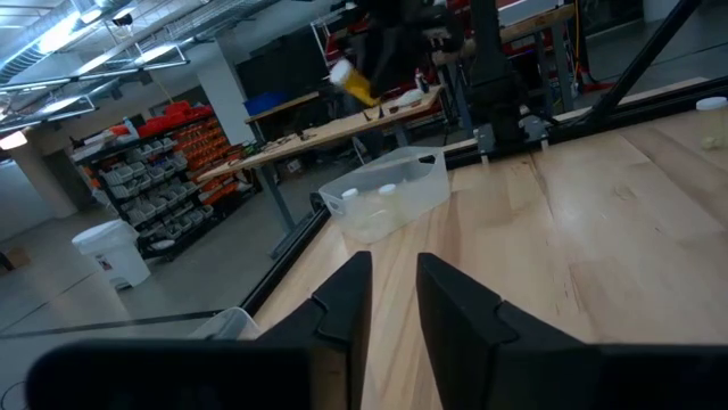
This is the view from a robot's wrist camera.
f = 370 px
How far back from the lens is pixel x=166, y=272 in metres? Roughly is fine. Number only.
3.5
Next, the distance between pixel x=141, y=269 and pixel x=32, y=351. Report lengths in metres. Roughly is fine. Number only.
0.9
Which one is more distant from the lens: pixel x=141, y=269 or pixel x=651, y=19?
pixel x=651, y=19
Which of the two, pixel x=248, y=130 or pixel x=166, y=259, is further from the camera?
pixel x=248, y=130
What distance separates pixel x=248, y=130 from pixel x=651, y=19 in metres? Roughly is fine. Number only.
5.4
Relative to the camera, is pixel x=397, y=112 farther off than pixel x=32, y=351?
No
